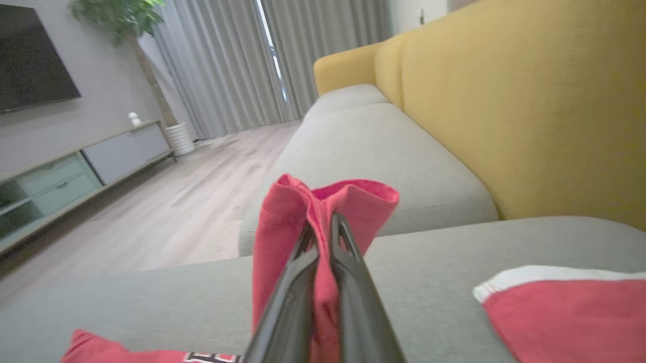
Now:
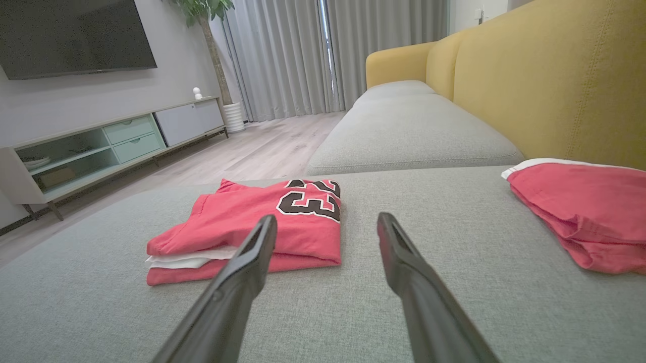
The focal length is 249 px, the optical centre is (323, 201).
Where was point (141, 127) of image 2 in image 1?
[67, 169]
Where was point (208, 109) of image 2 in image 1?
[148, 135]
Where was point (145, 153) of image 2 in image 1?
[76, 197]
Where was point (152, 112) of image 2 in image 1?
[80, 149]
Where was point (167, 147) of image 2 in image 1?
[104, 186]
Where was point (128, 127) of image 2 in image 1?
[51, 171]
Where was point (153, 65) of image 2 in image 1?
[76, 95]
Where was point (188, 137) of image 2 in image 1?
[128, 170]
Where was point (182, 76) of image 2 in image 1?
[114, 102]
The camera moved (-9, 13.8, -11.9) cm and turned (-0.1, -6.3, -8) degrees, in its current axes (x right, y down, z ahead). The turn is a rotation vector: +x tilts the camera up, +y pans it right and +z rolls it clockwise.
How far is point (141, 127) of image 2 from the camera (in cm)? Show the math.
Match in image 1: (67, 169)
Lens distortion: too large to triangulate
Depth by eye ≈ 201.6 cm
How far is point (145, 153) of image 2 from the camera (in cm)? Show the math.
Match in image 1: (76, 197)
Lens distortion: too large to triangulate
Depth by eye ≈ 204.9 cm
